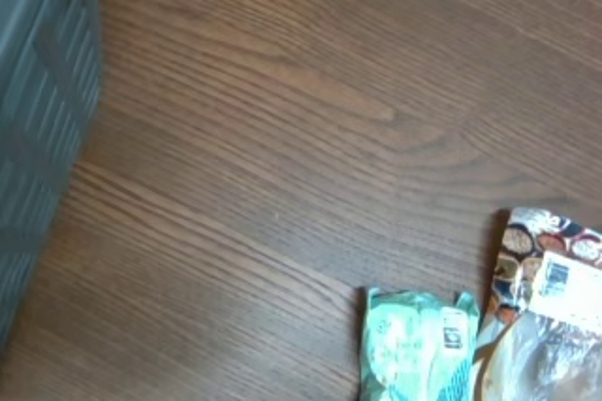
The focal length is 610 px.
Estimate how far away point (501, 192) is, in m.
0.42
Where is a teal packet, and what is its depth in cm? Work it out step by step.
Position in the image: (420, 328)
Opposite edges: (361, 382), (468, 390)
Apparent size = √((468 - 361)² + (390 - 382)²) = 107 px
Real size ≈ 7.0 cm
Depth = focal length · real size / apparent size = 610 · 7.0 / 107 = 39.9 cm
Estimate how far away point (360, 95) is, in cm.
41.5
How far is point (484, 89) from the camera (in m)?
0.42
